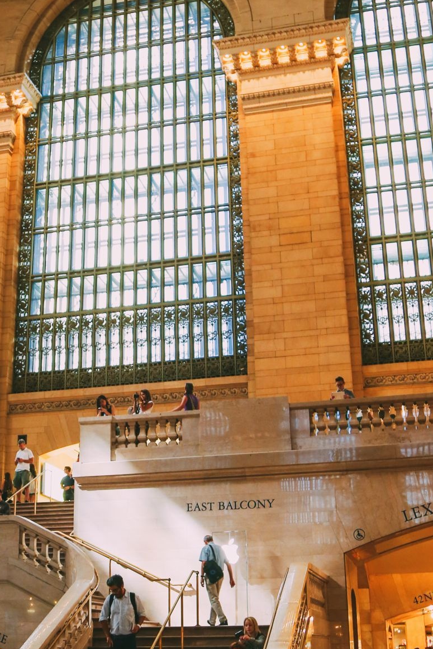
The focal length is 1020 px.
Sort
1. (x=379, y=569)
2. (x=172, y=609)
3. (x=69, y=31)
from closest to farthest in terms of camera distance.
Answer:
(x=172, y=609) → (x=379, y=569) → (x=69, y=31)

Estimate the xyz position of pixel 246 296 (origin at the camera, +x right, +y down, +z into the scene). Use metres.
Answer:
(0.63, -0.60, 21.87)

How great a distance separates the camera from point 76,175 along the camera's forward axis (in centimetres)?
2445

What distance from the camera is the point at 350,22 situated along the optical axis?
23.3 metres

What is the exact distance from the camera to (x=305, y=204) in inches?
861

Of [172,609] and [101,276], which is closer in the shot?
[172,609]

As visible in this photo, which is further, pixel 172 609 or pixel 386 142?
pixel 386 142

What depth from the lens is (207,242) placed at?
23.0 m

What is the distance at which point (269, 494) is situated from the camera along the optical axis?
15102mm

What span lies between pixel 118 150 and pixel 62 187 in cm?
163

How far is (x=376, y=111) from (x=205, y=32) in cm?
486

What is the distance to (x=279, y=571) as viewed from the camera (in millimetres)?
14672

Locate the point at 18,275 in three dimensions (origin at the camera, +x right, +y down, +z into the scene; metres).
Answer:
(-4.68, -1.17, 23.85)

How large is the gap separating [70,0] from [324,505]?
16.7m

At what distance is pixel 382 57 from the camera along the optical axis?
23.6m

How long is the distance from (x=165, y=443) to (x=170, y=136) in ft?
33.9

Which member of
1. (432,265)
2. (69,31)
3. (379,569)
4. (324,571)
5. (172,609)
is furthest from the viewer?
(69,31)

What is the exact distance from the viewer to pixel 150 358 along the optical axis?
22.3 meters

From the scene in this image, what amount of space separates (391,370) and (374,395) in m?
1.45

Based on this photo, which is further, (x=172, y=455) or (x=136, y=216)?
(x=136, y=216)

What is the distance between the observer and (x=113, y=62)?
25.4m

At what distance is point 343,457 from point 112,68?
555 inches

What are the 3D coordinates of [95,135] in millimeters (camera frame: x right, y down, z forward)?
(-2956, -4587, 24730)
